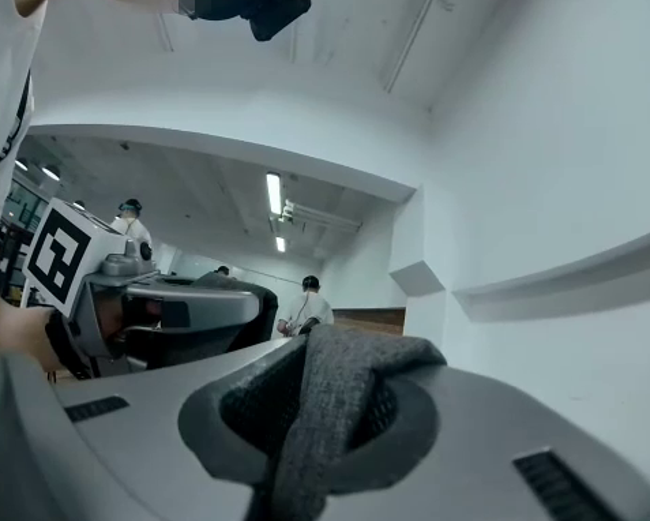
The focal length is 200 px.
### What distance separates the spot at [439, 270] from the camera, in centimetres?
About 112.0 centimetres.

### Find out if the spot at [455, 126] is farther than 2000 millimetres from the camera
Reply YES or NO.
NO

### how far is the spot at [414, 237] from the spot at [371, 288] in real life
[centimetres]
About 131.3 centimetres.

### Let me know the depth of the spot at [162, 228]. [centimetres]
I'd say 509.4 centimetres.

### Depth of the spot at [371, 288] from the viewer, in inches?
About 98.7 inches from the camera.

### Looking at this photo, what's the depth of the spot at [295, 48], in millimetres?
It's roughly 1369 millimetres from the lens.

